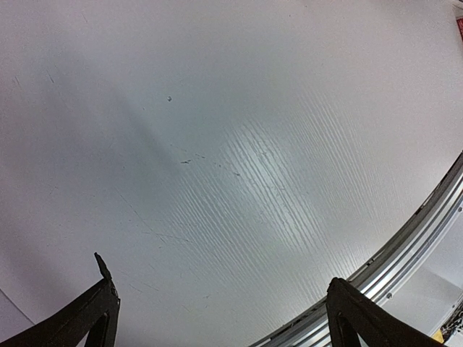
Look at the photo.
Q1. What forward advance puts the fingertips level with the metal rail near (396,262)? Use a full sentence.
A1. Along where the gripper points, the separation between its tips and the metal rail near (396,262) is 16.2 cm.

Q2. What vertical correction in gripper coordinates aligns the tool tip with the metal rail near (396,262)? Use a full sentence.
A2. For the arm to point straight at the metal rail near (396,262), its up/down shift in the gripper frame is 18.5 cm down.

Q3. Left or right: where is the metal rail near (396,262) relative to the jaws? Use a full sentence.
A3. Compared with the jaws, the metal rail near (396,262) is off to the right.

